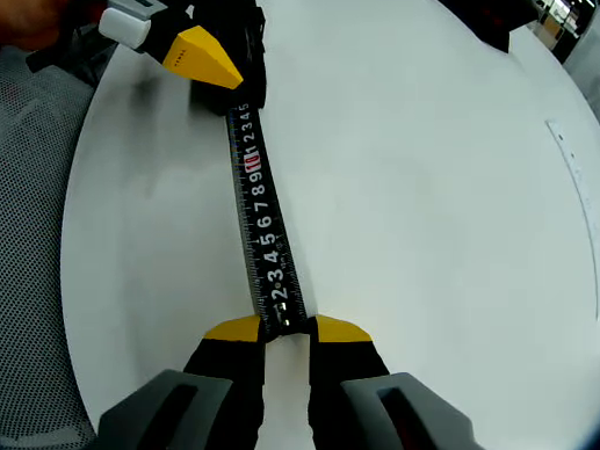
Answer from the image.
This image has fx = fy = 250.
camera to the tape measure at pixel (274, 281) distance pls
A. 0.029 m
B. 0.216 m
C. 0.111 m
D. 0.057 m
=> C.
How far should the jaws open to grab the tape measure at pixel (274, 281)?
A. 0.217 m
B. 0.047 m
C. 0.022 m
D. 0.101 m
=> C.
